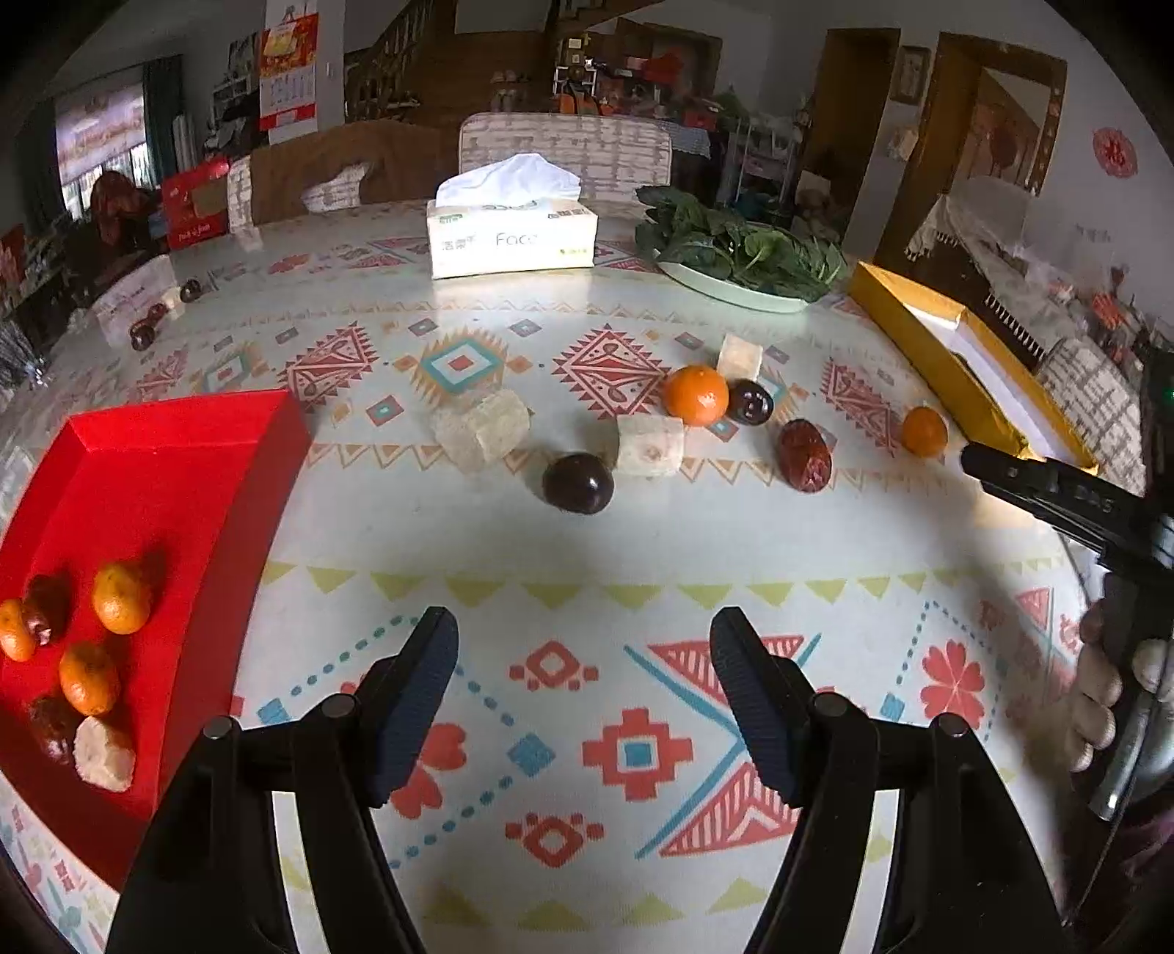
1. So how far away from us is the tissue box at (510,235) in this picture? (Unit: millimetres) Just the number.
315
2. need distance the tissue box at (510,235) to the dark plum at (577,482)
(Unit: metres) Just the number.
0.250
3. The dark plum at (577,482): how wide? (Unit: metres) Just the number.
0.030
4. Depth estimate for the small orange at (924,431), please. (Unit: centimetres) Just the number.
23.7
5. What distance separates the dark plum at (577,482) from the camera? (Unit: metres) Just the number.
0.179
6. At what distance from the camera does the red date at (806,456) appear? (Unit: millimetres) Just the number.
205
